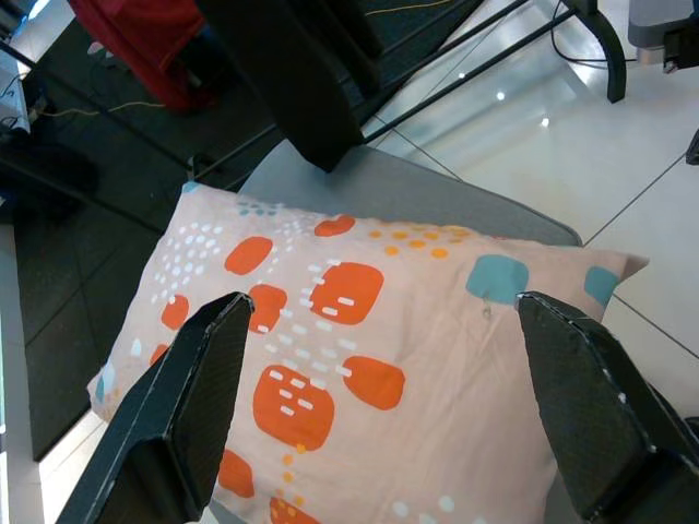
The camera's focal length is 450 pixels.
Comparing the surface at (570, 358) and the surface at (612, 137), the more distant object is the surface at (612, 137).
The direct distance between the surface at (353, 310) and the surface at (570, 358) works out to 31.6 cm.
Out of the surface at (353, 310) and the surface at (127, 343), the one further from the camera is the surface at (127, 343).
